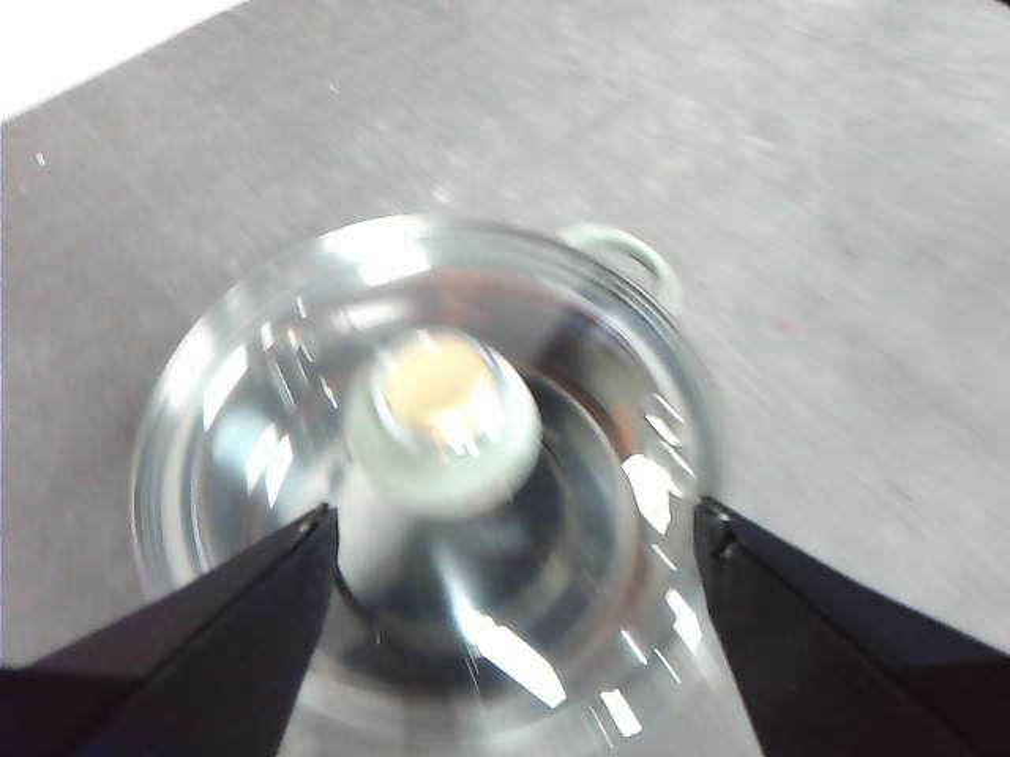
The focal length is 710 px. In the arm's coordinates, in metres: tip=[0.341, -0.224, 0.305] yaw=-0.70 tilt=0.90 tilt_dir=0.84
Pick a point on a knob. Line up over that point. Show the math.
Knob: at (442, 417)
Spot straight below the gripper: (496, 714)
Error right in the picture ≈ -0.022 m
Error up in the picture ≈ 0.071 m
Picture right, in the arm's axes = (cos(yaw), sin(yaw)) = (cos(-0.70), sin(-0.70)) = (0.765, -0.644)
Picture up, in the arm's axes = (-sin(yaw), cos(yaw)) = (0.644, 0.765)
Move = error right · picture right + error up · picture up = -0.022 · (0.765, -0.644) + 0.071 · (0.644, 0.765) = (0.029, 0.068) m
New position = tip + move = (0.341, -0.224) + (0.029, 0.068) = (0.370, -0.156) m
Distance to move = √(0.029² + 0.068²) = 0.074 m
Already lined up (within 0.02 m)? 0.074 ≥ 0.02, so no
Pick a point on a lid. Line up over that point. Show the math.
Lid: at (239, 410)
Spot straight below the gripper: (496, 714)
Error right in the picture ≈ -0.118 m
Error up in the picture ≈ 0.109 m
Picture right, in the arm's axes = (cos(yaw), sin(yaw)) = (cos(-0.70), sin(-0.70)) = (0.765, -0.644)
Picture up, in the arm's axes = (-sin(yaw), cos(yaw)) = (0.644, 0.765)
Move = error right · picture right + error up · picture up = -0.118 · (0.765, -0.644) + 0.109 · (0.644, 0.765) = (-0.020, 0.159) m
New position = tip + move = (0.341, -0.224) + (-0.020, 0.159) = (0.321, -0.065) m
Distance to move = √((-0.020)² + 0.159²) = 0.160 m
Already lined up (within 0.02 m)? 0.160 ≥ 0.02, so no
